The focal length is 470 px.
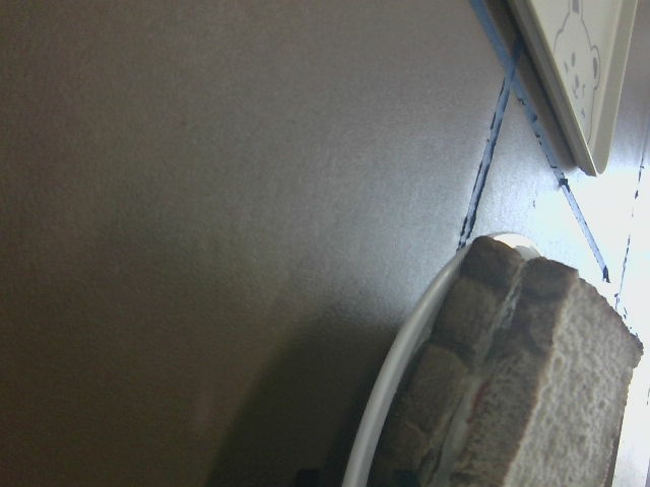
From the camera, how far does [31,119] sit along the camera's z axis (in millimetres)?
92

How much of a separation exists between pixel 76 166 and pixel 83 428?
0.187 ft

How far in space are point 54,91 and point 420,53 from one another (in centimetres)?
14.3

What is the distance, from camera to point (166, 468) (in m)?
0.118

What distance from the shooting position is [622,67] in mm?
414

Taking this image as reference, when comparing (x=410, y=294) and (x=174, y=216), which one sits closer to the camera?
(x=174, y=216)

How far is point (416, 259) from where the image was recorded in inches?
7.91

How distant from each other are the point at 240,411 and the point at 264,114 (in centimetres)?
8.5

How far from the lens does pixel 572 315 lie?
0.155 meters

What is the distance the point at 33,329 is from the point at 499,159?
231mm

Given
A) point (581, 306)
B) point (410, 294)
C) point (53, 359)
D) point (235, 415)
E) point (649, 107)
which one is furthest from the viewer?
point (649, 107)

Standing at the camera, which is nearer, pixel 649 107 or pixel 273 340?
pixel 273 340

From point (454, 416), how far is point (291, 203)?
82 millimetres

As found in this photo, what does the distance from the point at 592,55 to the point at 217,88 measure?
371 mm

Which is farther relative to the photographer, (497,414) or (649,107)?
(649,107)

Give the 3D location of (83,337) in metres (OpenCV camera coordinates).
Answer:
(-0.052, 0.020, 0.102)

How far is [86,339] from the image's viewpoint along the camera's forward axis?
0.103 metres

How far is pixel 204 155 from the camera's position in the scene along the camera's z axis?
120 millimetres

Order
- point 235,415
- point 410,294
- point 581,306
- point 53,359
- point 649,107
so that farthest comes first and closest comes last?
point 649,107 > point 410,294 > point 581,306 > point 235,415 > point 53,359

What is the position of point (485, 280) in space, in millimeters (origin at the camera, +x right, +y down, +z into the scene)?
(53, 11, 156)

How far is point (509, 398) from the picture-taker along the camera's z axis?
0.144m

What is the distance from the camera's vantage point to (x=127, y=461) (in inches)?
4.37

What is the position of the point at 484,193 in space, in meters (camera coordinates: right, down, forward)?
(0.083, -0.028, 0.246)
